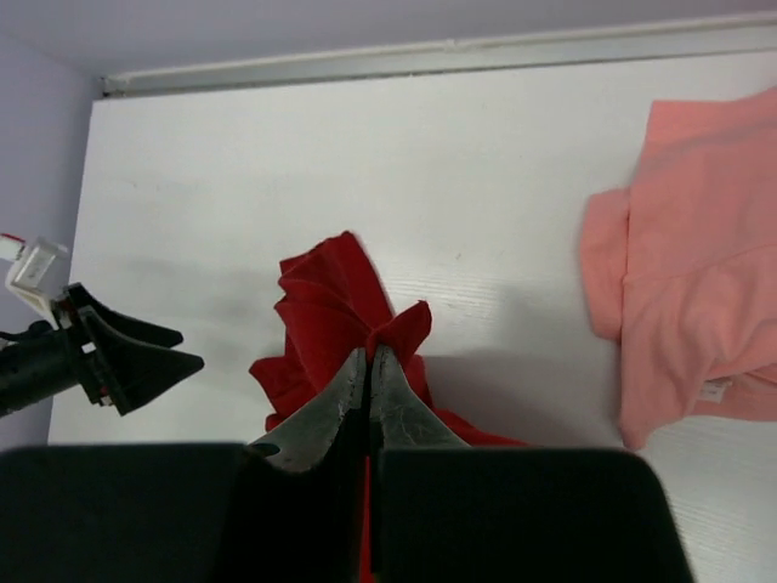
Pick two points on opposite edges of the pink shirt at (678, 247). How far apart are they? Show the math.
Actual size ~ 26.9 cm
Edges: (678, 102), (678, 419)
Size in pixels = 419 - 102 = 317 px
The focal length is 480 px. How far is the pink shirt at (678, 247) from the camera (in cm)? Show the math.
Depth = focal length * actual size / size in pixels = 480 * 26.9 / 317 = 40.7 cm
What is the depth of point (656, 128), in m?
0.419
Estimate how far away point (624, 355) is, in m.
0.395
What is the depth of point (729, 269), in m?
0.353
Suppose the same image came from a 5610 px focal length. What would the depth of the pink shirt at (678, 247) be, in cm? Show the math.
Depth = focal length * actual size / size in pixels = 5610 * 26.9 / 317 = 476.1 cm
